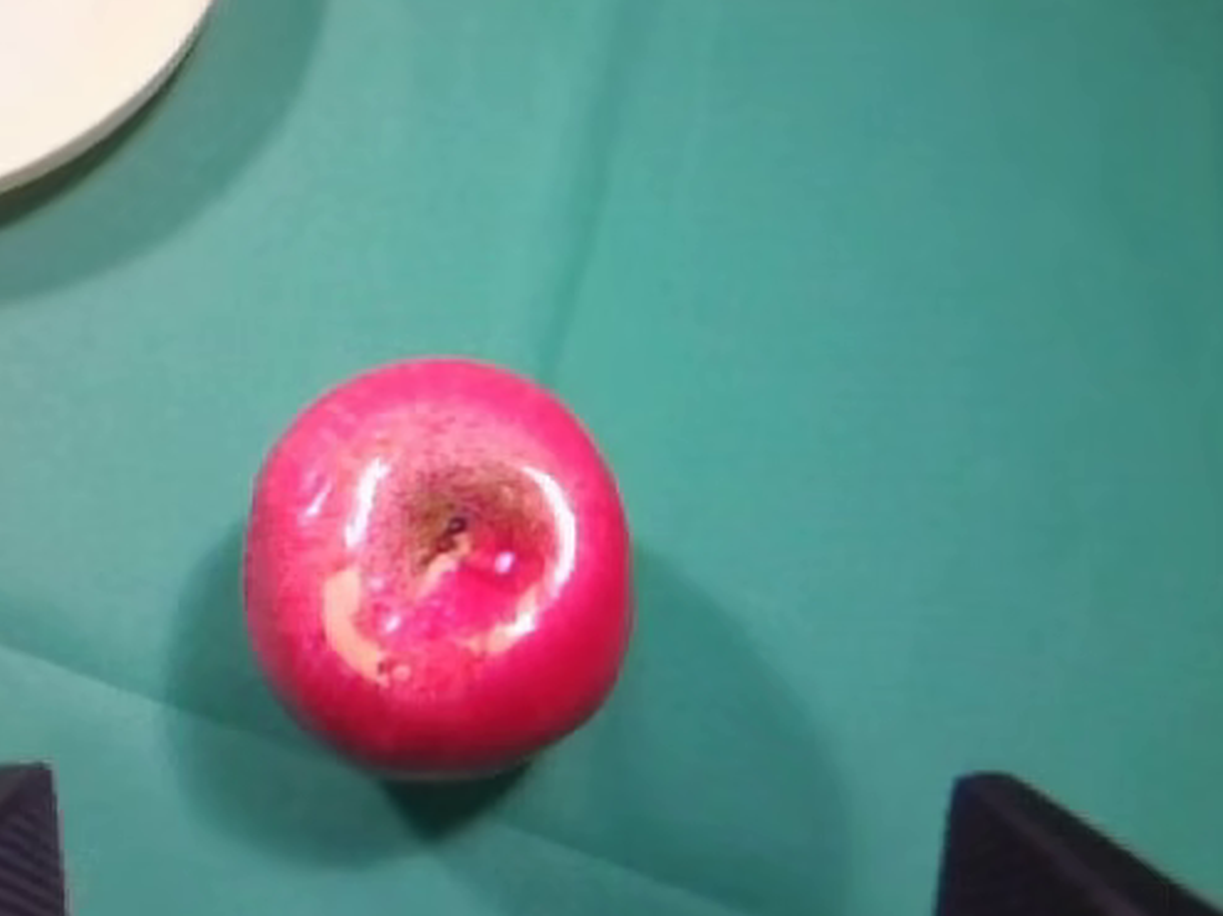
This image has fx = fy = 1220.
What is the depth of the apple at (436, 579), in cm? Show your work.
Real span ≈ 7.4 cm
Edges: (436, 360), (436, 776)
Apparent span = 776 − 360 = 416 px
Distance = focal length × real span / apparent span = 1220 × 7.4 / 416 = 21.7 cm
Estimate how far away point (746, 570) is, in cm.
28.0
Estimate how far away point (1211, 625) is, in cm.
28.1
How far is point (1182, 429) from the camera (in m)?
0.293
